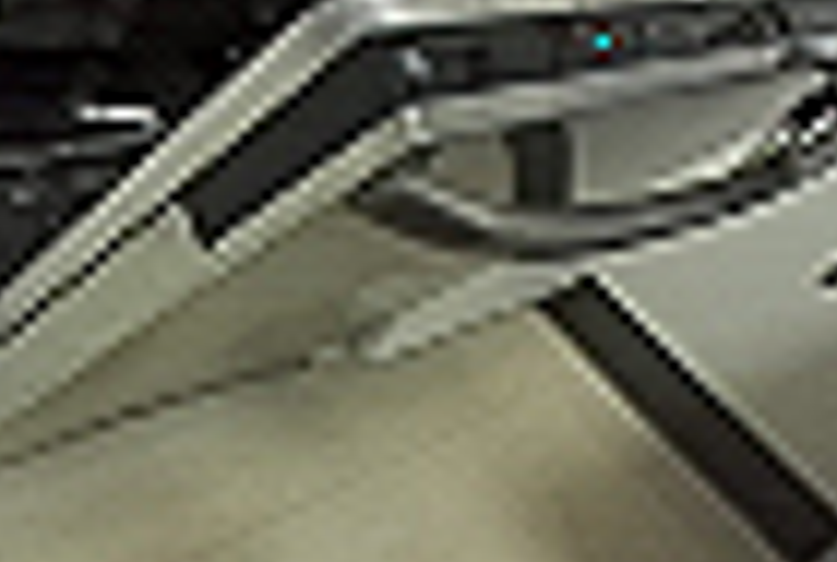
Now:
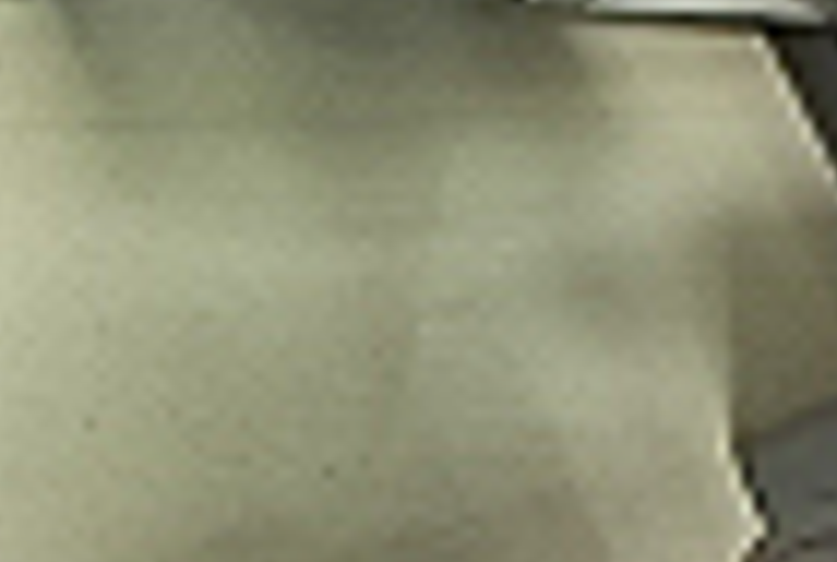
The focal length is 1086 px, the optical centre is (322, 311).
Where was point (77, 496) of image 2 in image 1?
out of view
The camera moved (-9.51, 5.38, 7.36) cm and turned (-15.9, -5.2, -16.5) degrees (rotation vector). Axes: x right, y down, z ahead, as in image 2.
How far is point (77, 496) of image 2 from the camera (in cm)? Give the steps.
Match in image 1: out of view, so can't triangulate
Depth ≈ 85.4 cm
